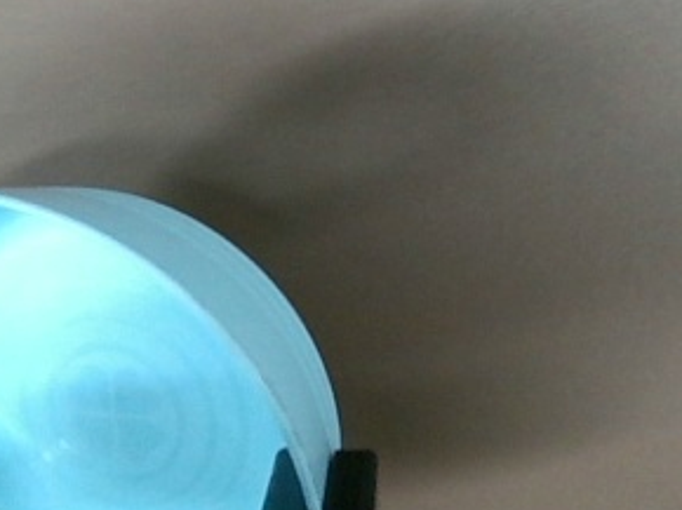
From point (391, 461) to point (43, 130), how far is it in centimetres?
11.9

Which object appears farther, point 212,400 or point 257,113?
point 257,113

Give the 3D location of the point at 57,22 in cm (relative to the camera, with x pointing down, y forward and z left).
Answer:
(-5.5, 21.2, 6.6)

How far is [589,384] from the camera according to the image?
0.228 m

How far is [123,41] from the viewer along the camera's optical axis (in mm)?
212

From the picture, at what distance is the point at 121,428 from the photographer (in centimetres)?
20.1

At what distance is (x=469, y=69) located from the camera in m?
0.207

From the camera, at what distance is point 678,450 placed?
0.228 meters

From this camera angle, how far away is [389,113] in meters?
0.214

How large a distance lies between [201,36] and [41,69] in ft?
0.129

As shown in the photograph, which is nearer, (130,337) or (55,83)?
(130,337)

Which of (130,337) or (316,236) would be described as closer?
(130,337)

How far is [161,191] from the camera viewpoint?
0.736 feet

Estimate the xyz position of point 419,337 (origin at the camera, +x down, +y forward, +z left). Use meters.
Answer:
(0.020, 0.228, -0.020)

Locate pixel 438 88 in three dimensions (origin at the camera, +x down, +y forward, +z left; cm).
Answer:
(-3.9, 21.0, -2.3)

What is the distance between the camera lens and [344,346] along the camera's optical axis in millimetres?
228

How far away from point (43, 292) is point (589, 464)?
0.138m

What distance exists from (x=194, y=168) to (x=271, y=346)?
0.081 m

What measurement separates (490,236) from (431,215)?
1.5 centimetres

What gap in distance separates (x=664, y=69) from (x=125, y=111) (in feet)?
0.415

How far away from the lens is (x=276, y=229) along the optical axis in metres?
0.222
